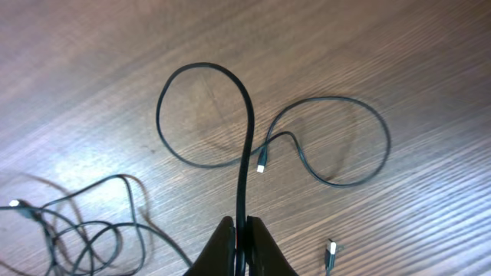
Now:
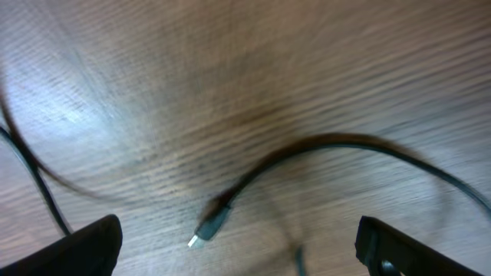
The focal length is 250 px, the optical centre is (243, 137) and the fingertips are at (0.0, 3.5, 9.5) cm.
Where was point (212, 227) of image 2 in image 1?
[263, 159]
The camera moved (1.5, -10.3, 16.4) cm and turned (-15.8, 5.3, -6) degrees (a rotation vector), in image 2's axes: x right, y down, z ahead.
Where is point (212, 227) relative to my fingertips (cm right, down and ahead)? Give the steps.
Match in image 1: (263, 159)
Lens distortion: small
With the camera's turn undone = (263, 159) rotated by (15.8, -5.3, 6) degrees = (241, 90)
Disparity in y = 90 − 227 = -137 px
Pixels from centre = 90 − 137 = -47 px
Depth = (focal length × move down − pixels from centre × move ahead) / disparity = (250 × (-10.3) − (-47) × 16.4) / (-137) = (-2575 − (-770.8)) / (-137) = -1804.2 / (-137) = 13.2 cm
Right of the camera = (x − centre x) × depth / focal length = (212 − 243) × 13.2 / 250 = -1.6 cm
Down from the camera = (y − centre y) × depth / focal length = (227 − 137) × 13.2 / 250 = 4.8 cm
Offset = (right, down, depth) − fingertips = (-1.6, 4.8, 13.2) − (0.0, 3.5, 9.5) = (-1.6, 1.3, 3.7) cm
If I closed now, would that point be between the fingertips? no
